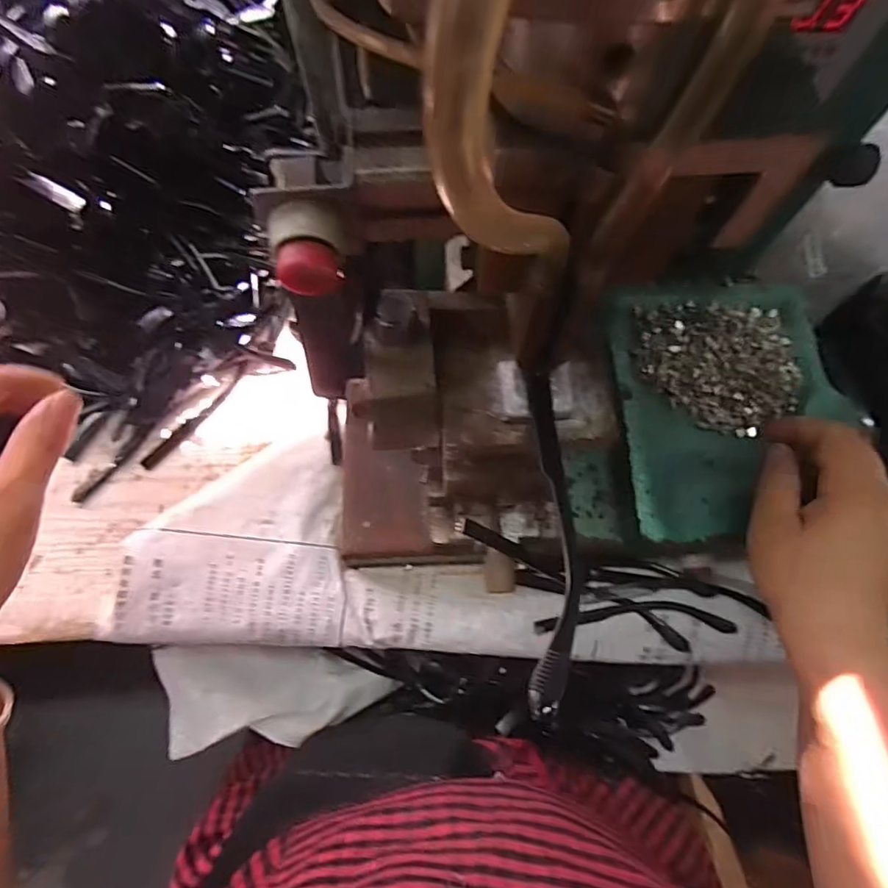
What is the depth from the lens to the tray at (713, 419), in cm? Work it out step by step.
Edge pixels: (735, 283), (733, 536)
True span parallel to the image plane ≈ 18.8 cm
Span in the image = sqrt((735 - 733)^2 + (536 - 283)^2) = 253 px
Focal length ≈ 540 px
Distance = focal length * true span / span in the image = 540 * 18.8 / 253 = 40.1 cm
